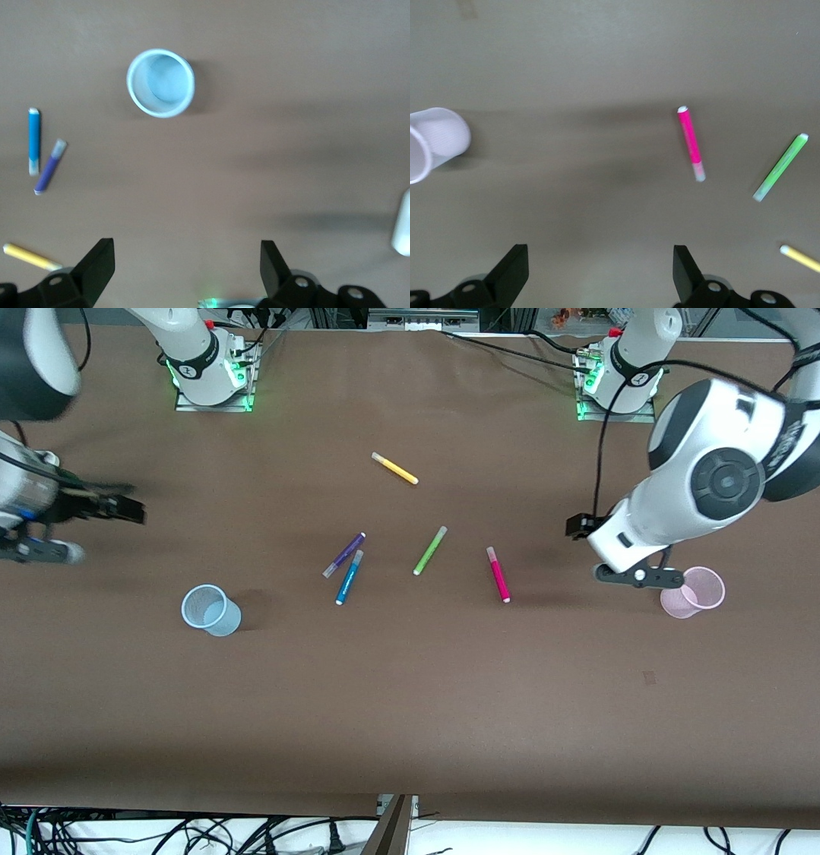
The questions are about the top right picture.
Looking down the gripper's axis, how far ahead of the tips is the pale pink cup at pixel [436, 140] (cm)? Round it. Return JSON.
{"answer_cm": 17}
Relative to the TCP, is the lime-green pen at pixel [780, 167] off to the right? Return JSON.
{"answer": true}
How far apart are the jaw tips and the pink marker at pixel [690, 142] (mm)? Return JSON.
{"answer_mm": 285}
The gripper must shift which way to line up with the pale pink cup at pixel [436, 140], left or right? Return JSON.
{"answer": "left"}
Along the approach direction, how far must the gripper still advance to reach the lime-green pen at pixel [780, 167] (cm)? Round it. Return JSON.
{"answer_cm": 26}
